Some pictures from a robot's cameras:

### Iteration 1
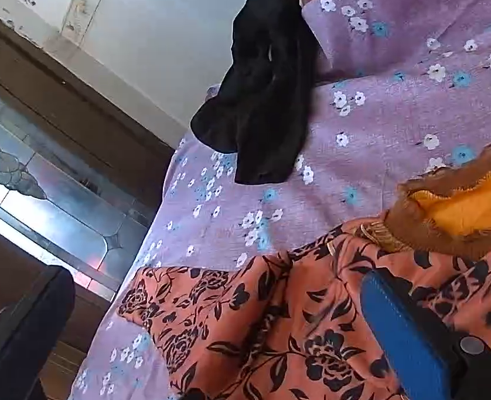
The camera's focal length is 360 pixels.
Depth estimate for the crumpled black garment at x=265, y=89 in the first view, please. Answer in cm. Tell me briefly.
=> 55.2 cm or so.

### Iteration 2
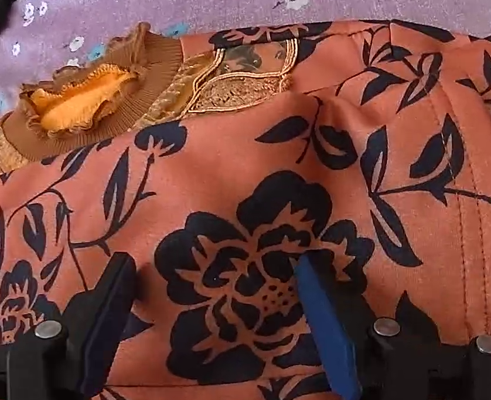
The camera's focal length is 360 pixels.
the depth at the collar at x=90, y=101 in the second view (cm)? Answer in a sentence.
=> I'd say 21.3 cm.
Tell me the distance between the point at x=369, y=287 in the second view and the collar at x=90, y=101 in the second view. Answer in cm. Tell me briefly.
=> ~19.8 cm
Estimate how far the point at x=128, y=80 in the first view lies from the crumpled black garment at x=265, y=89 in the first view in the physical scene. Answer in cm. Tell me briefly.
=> Best guess: 82.6 cm.
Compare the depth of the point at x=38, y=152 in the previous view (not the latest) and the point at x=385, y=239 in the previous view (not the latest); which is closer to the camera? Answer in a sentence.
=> I'd say the point at x=385, y=239 in the previous view (not the latest).
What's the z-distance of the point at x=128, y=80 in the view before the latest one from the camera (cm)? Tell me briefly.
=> About 119.6 cm.
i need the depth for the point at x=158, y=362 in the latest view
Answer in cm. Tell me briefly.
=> Maybe 10.7 cm.
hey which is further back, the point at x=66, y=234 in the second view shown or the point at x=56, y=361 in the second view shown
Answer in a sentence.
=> The point at x=66, y=234 in the second view shown is further away.
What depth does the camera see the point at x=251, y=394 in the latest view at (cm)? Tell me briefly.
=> Roughly 9.8 cm.
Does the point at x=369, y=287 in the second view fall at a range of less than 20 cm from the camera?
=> yep
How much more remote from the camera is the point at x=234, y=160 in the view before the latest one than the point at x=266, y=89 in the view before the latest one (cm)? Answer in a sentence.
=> My estimate is 10.9 cm.
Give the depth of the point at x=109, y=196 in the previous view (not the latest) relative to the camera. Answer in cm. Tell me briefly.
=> Close to 114.0 cm.
